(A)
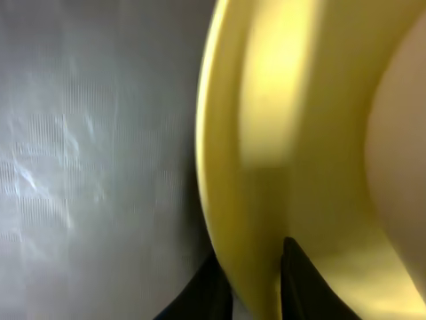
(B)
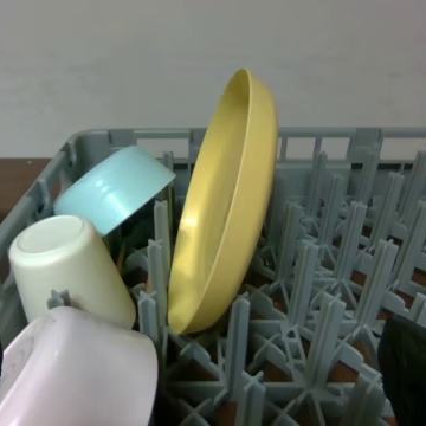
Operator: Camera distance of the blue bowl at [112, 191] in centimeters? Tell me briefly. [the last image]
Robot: Depth: 30.6 cm.
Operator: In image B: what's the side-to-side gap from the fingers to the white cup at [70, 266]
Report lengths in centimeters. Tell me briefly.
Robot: It's 6.9 cm left.
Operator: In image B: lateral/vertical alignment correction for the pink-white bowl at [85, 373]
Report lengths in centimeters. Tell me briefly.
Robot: Slide 3.9 cm left and 5.2 cm down.
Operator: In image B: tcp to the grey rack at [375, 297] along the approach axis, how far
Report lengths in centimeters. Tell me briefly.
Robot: 16.5 cm from the fingertips.
